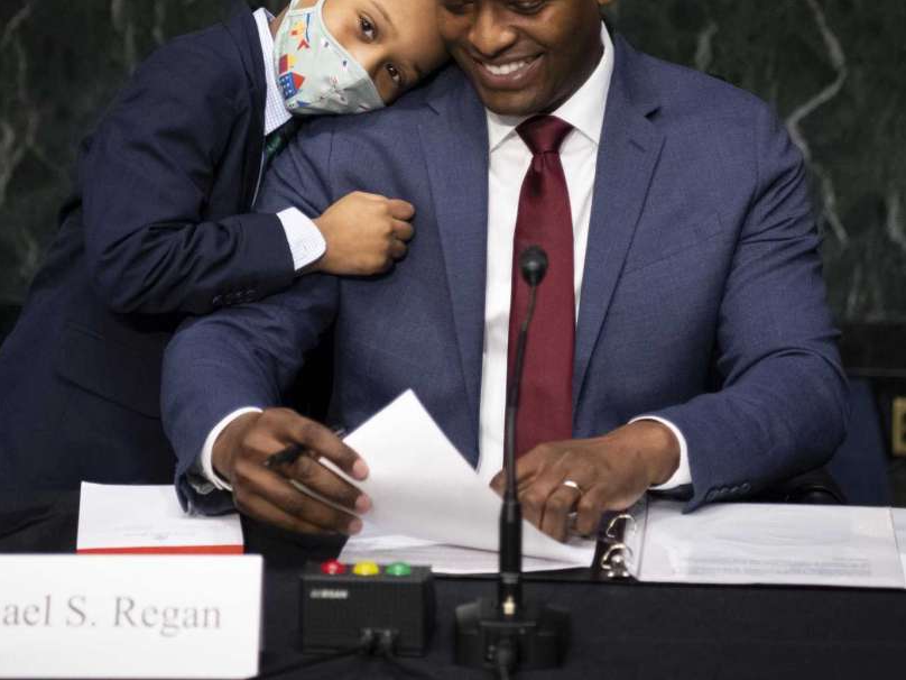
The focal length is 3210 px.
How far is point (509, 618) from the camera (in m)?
2.557
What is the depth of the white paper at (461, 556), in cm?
276.3
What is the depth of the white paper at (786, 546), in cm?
281.2
